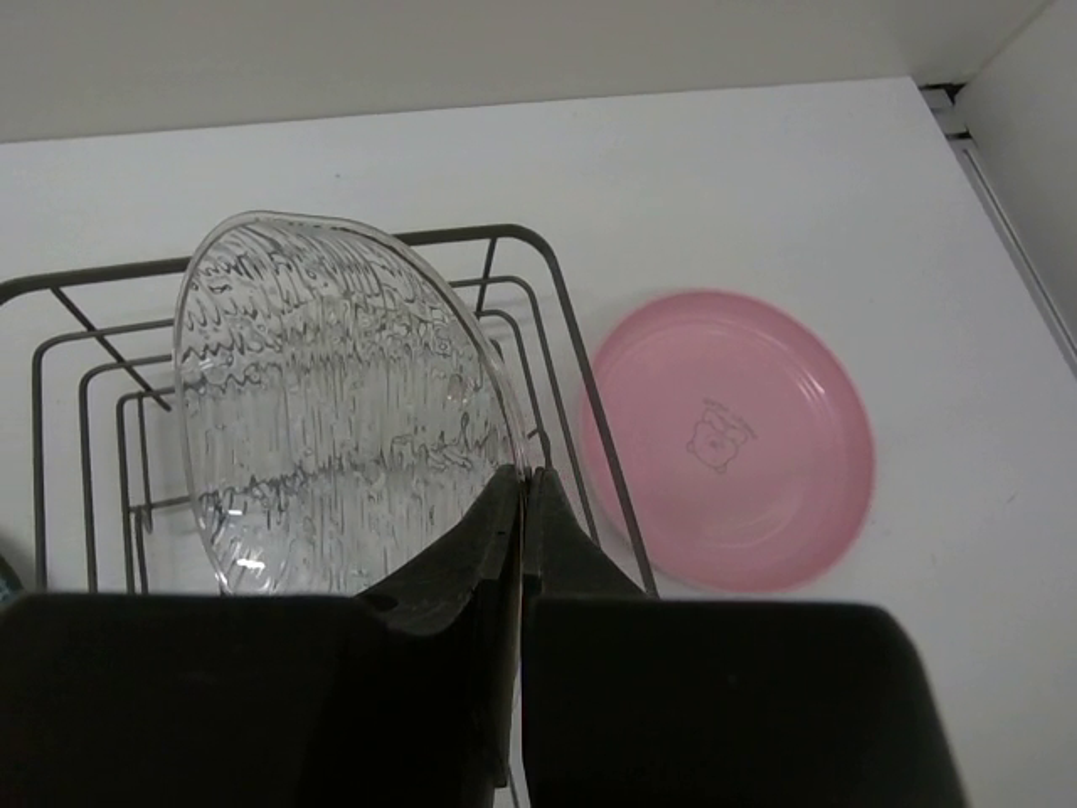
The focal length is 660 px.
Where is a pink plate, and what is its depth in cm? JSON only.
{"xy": [737, 419], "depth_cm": 43.8}
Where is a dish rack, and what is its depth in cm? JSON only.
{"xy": [522, 337], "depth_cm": 42.9}
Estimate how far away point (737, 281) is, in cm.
48.2
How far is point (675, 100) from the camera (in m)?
0.531
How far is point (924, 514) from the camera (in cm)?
44.9
